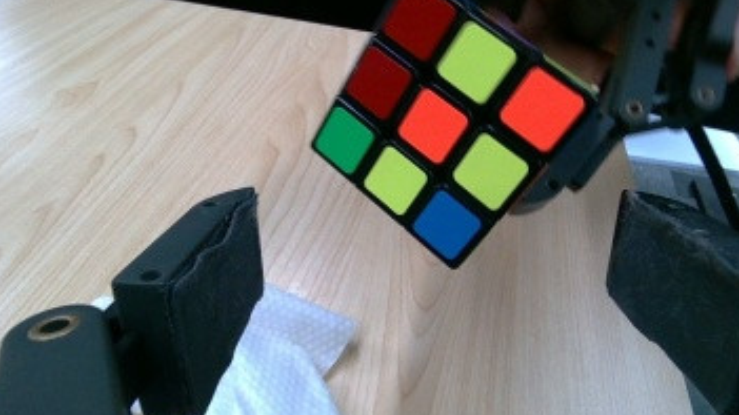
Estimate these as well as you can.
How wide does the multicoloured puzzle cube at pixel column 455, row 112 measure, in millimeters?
Approximately 58 mm.
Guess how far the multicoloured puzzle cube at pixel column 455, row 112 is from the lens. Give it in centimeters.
Approximately 12.0 cm.
